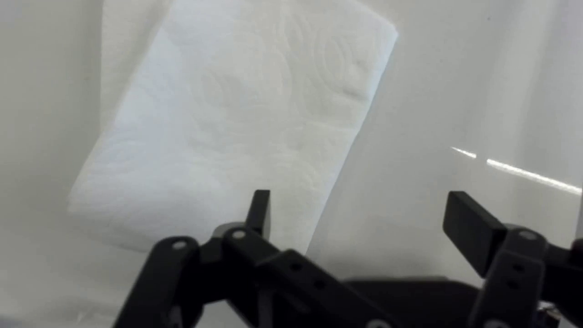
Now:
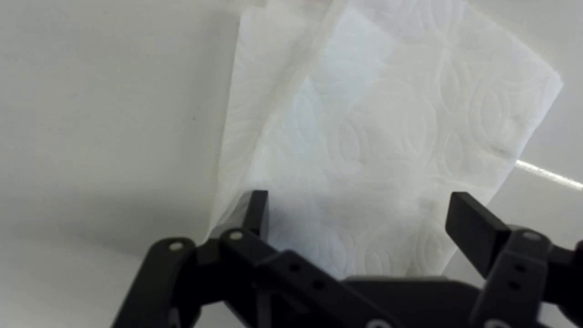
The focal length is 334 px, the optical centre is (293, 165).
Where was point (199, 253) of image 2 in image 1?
on the gripper
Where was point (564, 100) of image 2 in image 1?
[398, 46]
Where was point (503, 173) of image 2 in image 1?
[359, 114]
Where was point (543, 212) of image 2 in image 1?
[401, 151]
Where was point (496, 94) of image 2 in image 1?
[336, 41]
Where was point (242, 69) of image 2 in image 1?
[110, 27]
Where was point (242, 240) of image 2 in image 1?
on the gripper
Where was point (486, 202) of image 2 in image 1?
[346, 142]
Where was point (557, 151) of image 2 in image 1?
[402, 92]
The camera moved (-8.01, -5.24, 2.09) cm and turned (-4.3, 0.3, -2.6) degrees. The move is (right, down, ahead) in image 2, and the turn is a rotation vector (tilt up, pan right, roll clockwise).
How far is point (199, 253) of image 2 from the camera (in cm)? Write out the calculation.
Same point in image 1: it moves with the camera, so can't triangulate
Estimated depth ≈ 11.3 cm
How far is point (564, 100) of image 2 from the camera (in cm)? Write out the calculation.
Same point in image 1: (398, 46)
Lens distortion: small
With the camera's turn undone = (398, 46) rotated by (4.3, -0.3, 2.6) degrees = (405, 22)
Shift in x = 405 - 564 = -159 px
Pixels from centre = 405 - 293 = 112 px
Depth = (focal length × move right - pixels from centre × move ahead) / shift = (334 × (-8.01) - 112 × 2.09) / (-159) = (-2675.34 - 234.08) / (-159) = -2909.42 / (-159) = 18.3 cm
